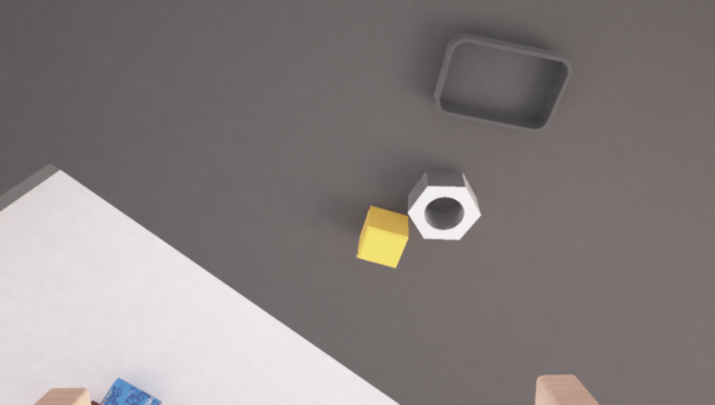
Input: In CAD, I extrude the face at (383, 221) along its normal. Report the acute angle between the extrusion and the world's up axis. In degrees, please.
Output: 90
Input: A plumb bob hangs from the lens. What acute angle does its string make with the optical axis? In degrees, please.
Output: 32
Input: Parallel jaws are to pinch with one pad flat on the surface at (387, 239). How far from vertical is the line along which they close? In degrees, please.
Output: 1
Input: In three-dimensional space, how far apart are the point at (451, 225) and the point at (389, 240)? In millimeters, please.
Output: 41
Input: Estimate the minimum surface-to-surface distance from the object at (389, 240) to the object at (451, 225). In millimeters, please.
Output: 7
